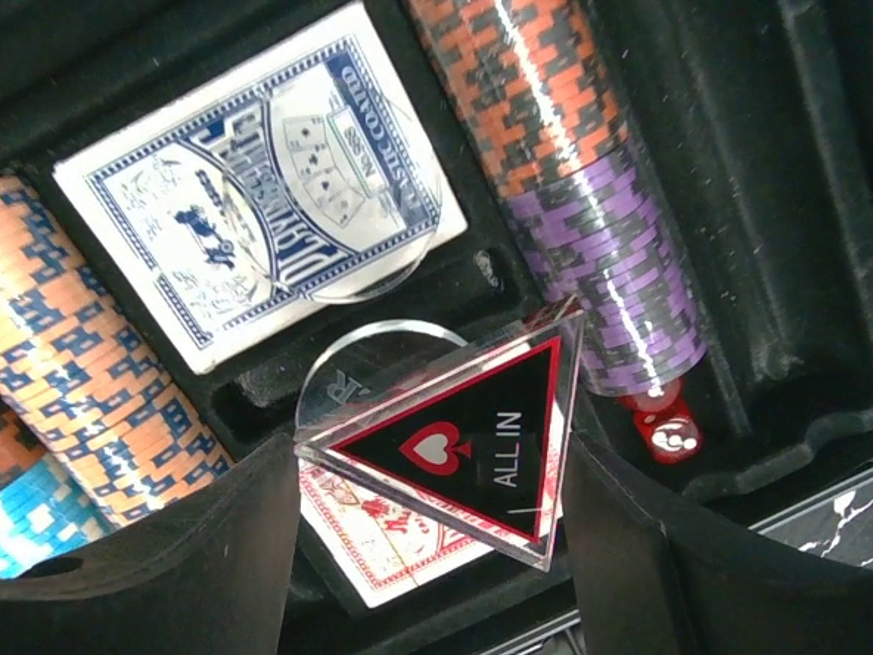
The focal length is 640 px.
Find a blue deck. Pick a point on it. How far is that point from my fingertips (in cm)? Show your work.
Where the fingertips would meet: at (433, 442), depth ≈ 14.9 cm
Blue deck: at (258, 185), depth ≈ 16.9 cm
Ahead = object depth - fingertip depth = 16.9 - 14.9 = 2.0 cm
Right of the fingertips ≈ -4.7 cm
Down from the fingertips ≈ -6.5 cm
Straight-line distance = √(ahead² + right² + down²) = √(2.0² + (-4.7)² + (-6.5)²) = 8.3 cm
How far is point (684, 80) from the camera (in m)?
0.193
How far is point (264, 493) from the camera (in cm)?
10.6
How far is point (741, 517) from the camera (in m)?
0.205
